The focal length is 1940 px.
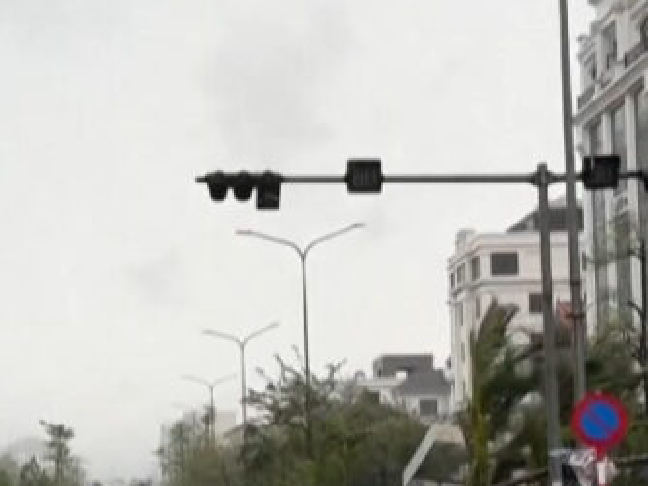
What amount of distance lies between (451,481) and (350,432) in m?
10.5

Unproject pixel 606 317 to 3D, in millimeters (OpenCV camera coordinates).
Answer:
(10665, 2814, 74514)

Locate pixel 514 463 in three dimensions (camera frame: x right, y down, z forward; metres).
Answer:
(3.09, 3.59, 31.92)

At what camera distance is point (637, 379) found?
36694 mm

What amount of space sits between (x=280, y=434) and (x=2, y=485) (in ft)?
40.0

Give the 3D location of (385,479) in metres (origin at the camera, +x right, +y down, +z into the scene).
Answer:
(1.69, 6.55, 54.13)

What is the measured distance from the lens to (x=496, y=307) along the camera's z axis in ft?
105

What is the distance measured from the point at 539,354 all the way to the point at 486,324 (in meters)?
1.26

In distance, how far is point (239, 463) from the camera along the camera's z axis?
70575 mm

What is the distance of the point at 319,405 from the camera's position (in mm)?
56137

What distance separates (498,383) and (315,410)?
24.1 meters

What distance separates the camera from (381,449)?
5412 cm

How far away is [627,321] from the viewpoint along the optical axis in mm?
63055

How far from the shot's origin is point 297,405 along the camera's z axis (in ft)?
185

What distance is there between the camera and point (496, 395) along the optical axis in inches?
1256

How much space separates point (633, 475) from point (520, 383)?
5057 millimetres

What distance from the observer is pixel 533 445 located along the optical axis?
31733 millimetres
